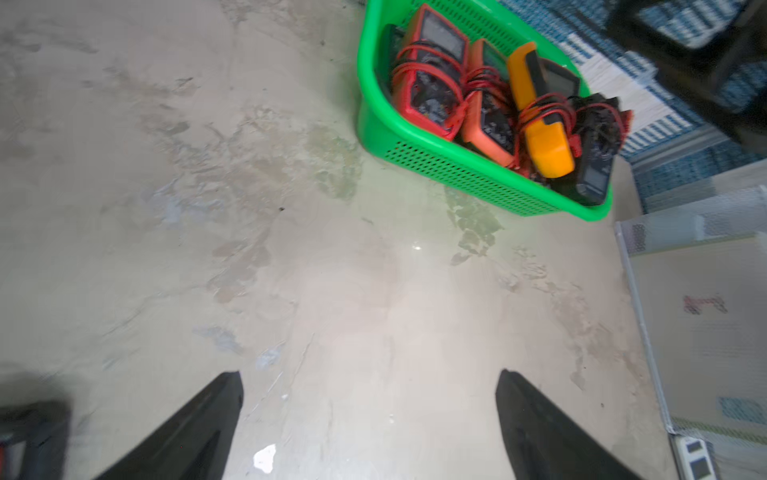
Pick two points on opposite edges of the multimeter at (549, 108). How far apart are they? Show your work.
Actual size ≈ 12.3 cm
Edges: (540, 57), (562, 175)
Size in pixels = √((562 - 540)² + (175 - 57)²) = 120 px
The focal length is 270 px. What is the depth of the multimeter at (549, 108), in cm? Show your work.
Depth = focal length × actual size / size in pixels = 270 × 12.3 / 120 = 27.7 cm
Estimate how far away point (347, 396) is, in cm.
24.7
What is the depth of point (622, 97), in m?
0.531
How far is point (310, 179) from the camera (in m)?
0.291
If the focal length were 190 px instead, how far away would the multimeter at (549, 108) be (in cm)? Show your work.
Depth = focal length × actual size / size in pixels = 190 × 12.3 / 120 = 19.5 cm
